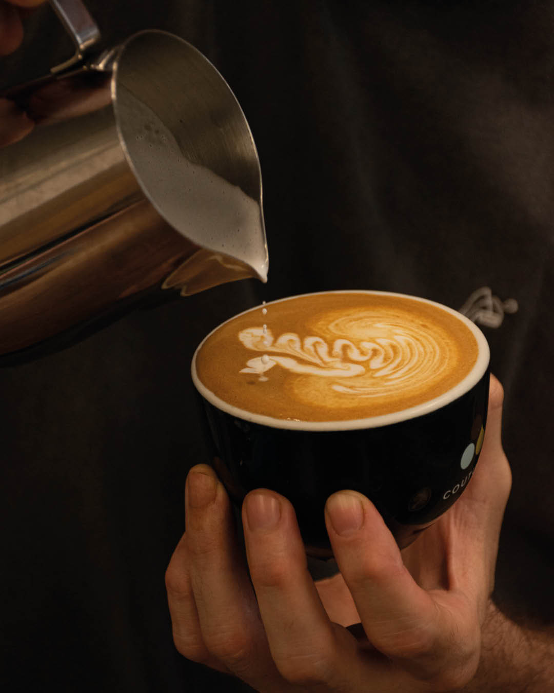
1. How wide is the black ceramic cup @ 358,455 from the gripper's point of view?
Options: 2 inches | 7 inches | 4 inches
4 inches
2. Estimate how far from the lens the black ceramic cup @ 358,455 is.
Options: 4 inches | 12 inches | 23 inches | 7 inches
12 inches
